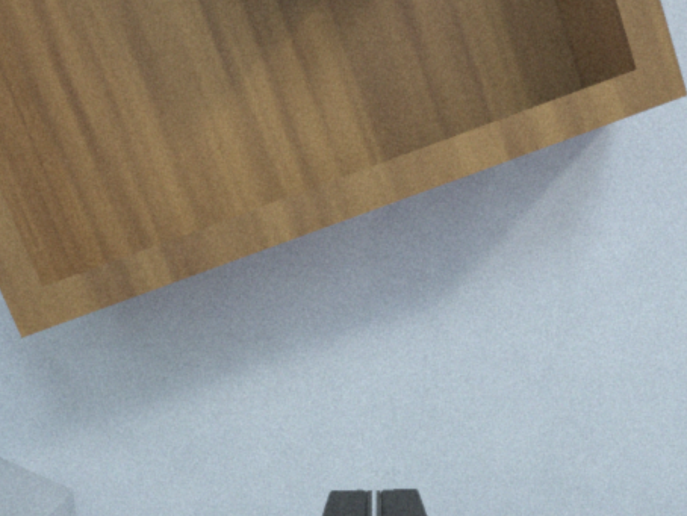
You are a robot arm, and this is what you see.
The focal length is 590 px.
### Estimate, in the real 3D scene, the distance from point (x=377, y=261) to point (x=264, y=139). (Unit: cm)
3.4 centimeters.

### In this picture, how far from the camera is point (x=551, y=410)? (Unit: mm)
130 millimeters.

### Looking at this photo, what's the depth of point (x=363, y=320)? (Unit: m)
0.128 meters.

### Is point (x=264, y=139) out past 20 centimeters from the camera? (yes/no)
No.

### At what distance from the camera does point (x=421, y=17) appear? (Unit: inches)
4.6 inches.

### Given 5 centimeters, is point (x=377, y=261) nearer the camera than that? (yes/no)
No.

